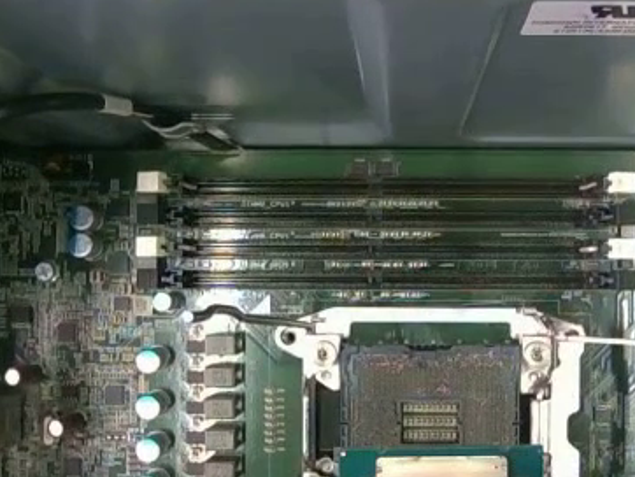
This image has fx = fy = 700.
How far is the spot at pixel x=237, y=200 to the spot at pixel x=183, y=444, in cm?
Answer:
About 8.4 cm.
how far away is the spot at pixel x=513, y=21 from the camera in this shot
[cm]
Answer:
Somewhere near 12.5 cm.
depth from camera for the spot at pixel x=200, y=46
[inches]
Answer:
6.1 in or so.
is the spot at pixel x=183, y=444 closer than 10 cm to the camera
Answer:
No
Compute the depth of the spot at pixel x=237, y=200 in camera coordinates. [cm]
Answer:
About 23.9 cm.
